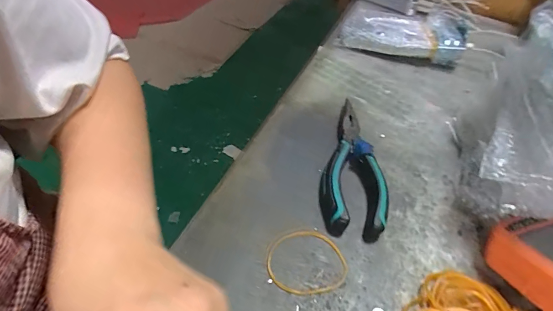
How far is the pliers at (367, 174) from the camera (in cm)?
32.4
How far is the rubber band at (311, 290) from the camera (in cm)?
26.2
